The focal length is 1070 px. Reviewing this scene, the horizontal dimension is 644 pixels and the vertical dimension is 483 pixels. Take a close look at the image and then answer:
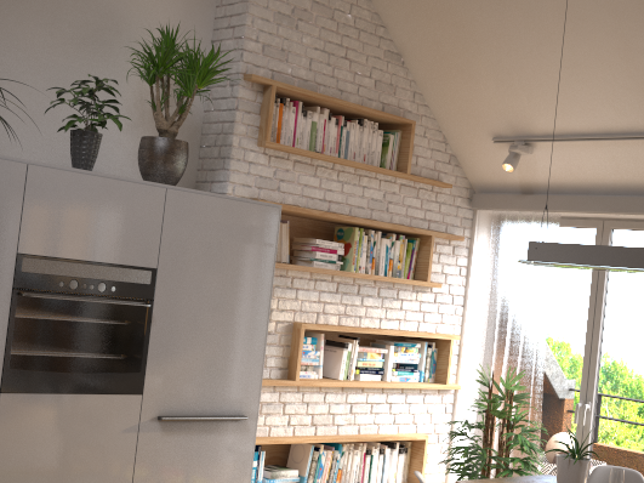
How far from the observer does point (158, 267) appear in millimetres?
5076

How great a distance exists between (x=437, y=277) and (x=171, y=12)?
2.59m

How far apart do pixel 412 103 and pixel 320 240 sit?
47.3 inches

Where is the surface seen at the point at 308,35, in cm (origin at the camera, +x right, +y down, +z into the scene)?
(-8, -122, 638)

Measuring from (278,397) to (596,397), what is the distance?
2.15 meters

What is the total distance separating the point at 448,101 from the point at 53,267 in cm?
326

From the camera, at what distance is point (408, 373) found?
7213mm

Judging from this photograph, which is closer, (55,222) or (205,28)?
(55,222)

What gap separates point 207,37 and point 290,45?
0.48m

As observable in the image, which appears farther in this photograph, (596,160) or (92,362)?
(596,160)

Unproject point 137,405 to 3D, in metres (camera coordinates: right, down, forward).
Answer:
(-0.87, 0.77, 5.03)

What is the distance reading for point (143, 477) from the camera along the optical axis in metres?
5.08

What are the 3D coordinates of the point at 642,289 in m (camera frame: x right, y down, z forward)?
(2.03, 0.30, 6.89)

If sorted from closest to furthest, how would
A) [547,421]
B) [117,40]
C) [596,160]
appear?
1. [117,40]
2. [596,160]
3. [547,421]

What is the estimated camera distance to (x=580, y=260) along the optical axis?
203 inches

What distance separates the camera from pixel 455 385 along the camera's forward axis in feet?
24.3

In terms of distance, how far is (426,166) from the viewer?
7.19 m

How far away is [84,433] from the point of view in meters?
4.83

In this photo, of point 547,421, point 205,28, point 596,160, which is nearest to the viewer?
point 205,28

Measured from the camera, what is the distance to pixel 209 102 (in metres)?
6.19

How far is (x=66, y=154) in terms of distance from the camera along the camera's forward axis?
5586mm

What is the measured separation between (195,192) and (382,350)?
226 centimetres

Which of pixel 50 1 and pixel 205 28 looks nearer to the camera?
pixel 50 1
